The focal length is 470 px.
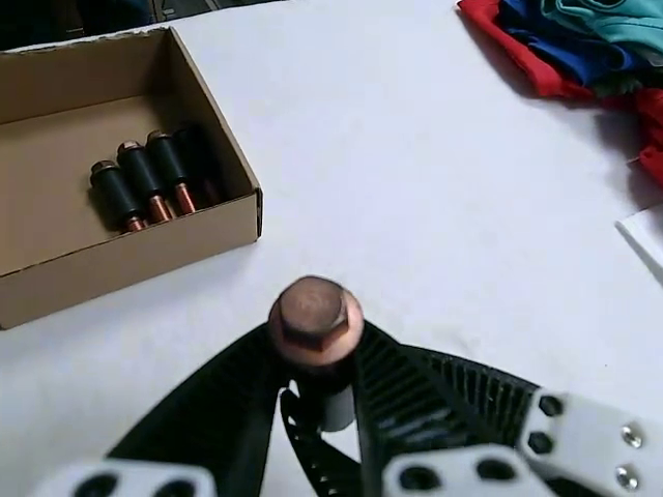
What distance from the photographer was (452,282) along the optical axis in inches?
12.41

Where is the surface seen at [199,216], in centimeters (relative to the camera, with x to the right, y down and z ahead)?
(-7.5, -1.8, 26.6)

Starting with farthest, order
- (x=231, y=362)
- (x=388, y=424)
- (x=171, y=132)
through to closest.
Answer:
(x=171, y=132) → (x=231, y=362) → (x=388, y=424)

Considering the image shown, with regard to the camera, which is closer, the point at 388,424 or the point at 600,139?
the point at 388,424

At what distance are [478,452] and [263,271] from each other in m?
0.236

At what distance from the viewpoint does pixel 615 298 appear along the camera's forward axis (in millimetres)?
326

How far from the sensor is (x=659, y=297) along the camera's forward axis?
0.332 meters

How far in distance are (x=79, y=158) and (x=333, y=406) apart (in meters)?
0.293

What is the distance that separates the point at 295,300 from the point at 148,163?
0.243 meters

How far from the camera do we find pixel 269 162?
1.158ft

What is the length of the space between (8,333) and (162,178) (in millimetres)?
128

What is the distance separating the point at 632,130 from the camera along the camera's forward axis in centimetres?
42.8

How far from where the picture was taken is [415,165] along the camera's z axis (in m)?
0.370

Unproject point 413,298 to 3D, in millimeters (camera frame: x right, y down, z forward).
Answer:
(54, 33, 304)

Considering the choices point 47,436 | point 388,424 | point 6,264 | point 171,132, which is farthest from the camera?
point 171,132

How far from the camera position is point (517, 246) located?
339 millimetres

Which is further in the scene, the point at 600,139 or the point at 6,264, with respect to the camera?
the point at 600,139

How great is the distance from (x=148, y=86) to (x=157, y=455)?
1.159 feet

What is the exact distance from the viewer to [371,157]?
0.368 metres

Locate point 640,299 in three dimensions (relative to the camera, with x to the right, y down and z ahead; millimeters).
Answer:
(217, 36, 329)

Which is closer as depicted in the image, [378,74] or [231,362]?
[231,362]

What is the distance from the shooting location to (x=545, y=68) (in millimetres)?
409

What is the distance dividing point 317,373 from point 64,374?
0.196 m
